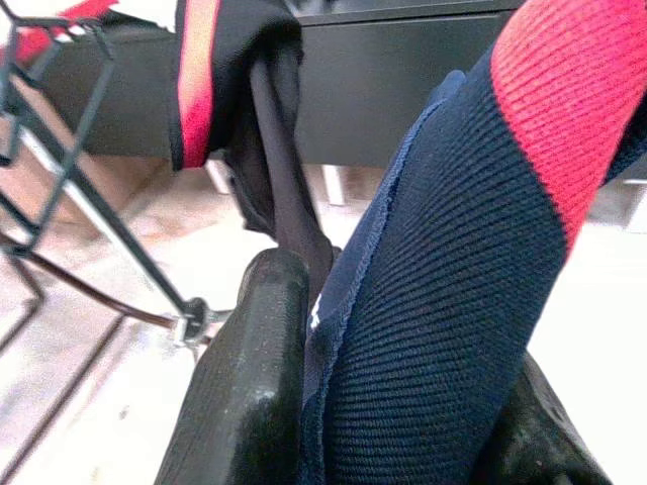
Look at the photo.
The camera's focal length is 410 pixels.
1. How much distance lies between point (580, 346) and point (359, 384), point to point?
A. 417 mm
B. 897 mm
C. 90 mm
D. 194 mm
B
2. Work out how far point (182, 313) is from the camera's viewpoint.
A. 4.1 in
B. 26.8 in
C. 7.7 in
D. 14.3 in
B
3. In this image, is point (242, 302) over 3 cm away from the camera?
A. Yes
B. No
A
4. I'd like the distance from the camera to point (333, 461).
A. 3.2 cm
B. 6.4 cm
B
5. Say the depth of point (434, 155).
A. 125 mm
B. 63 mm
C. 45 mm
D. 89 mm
B
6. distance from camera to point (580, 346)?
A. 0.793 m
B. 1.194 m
A
